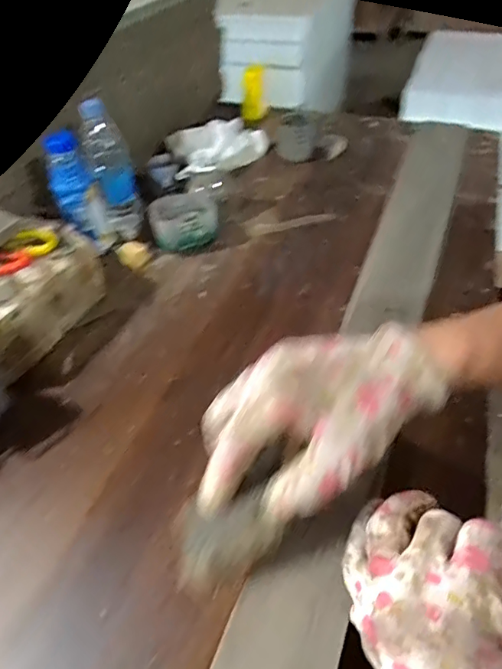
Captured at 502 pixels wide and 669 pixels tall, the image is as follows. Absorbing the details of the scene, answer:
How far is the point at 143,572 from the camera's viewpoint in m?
0.442

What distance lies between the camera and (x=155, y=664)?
40.3 cm

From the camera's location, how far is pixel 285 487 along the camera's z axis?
25.1 cm

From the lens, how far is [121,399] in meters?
0.611

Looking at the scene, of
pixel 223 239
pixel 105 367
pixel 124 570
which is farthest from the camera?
pixel 223 239

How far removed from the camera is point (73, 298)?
665 mm

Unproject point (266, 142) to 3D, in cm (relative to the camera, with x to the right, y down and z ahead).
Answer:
(3.4, -41.3, 103.4)

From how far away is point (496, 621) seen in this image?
7.65 inches

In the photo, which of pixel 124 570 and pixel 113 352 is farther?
pixel 113 352

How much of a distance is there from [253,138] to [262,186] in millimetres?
107

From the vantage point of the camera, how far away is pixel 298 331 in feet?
2.271

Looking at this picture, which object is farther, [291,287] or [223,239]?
[223,239]

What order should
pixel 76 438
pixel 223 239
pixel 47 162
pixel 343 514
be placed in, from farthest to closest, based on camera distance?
1. pixel 223 239
2. pixel 47 162
3. pixel 76 438
4. pixel 343 514

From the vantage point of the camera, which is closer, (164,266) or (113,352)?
(113,352)

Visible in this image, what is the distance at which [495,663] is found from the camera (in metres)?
0.188

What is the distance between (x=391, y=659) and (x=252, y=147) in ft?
3.130

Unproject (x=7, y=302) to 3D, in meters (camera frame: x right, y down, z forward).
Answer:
(-0.293, -0.038, 0.578)

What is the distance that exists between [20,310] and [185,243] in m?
0.288

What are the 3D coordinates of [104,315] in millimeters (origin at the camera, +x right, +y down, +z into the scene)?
(-211, -27, 692)

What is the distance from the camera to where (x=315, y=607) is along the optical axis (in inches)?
10.74

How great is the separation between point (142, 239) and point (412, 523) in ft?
2.294

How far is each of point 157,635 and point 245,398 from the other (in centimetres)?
28.5

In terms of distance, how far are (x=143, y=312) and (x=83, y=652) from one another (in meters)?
0.425
